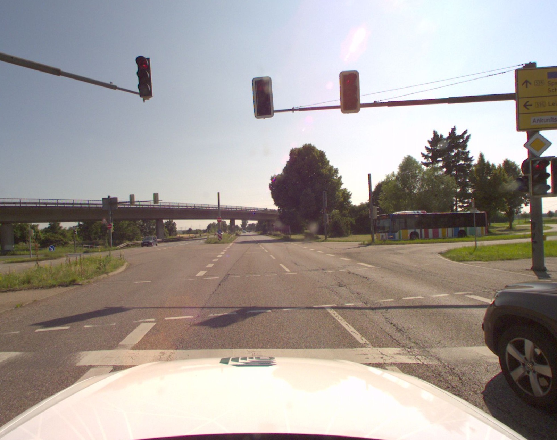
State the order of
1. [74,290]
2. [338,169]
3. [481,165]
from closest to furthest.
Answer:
[74,290]
[338,169]
[481,165]

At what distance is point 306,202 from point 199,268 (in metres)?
37.9

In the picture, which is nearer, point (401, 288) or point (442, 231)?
point (401, 288)

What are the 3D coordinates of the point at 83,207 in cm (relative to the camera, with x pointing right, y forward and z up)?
(-3148, 5107, 200)

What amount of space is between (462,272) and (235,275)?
7430 millimetres

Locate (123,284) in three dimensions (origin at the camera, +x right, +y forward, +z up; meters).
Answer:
(-4.67, 9.58, -1.89)

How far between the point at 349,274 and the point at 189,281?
515 cm

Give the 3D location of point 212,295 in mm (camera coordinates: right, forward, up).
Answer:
(-1600, 7814, -1768)

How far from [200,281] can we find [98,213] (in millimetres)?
55438

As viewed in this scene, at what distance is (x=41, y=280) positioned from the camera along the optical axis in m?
9.50

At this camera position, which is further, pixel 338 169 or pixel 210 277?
pixel 338 169

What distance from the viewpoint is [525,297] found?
3.10m

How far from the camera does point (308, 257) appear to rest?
61.6 ft

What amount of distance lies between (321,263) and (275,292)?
24.3 feet

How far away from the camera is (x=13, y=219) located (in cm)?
4578

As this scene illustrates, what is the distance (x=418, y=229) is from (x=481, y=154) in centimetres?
3059

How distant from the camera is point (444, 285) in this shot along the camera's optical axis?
9.10 meters

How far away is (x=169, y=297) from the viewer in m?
7.47

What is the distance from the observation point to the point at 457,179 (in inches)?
2332

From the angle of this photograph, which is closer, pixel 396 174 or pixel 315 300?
pixel 315 300

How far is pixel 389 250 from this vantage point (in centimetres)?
2302

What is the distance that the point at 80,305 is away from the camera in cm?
668

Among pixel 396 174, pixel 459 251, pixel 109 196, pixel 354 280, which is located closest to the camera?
pixel 354 280
